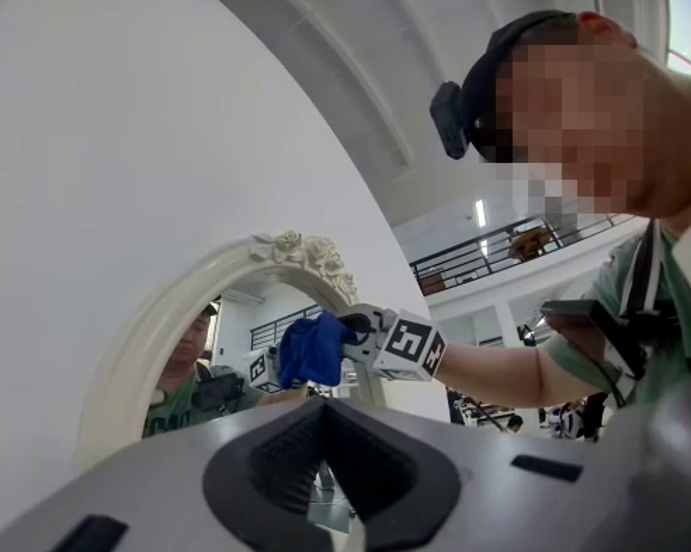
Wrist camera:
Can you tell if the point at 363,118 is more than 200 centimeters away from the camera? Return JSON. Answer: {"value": true}
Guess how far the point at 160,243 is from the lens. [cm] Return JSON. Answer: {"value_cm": 17.2}
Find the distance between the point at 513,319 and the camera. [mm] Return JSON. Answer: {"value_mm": 2822}
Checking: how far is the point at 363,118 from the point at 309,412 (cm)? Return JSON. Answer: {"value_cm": 487.5}
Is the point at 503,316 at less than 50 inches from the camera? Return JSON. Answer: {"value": false}
